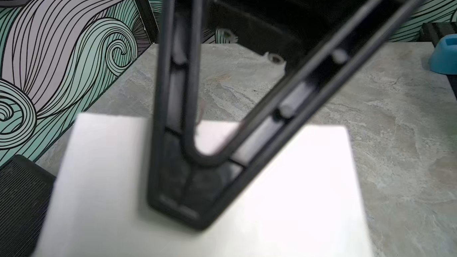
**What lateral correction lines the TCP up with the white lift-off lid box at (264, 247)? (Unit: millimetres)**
12 millimeters to the right, roughly.

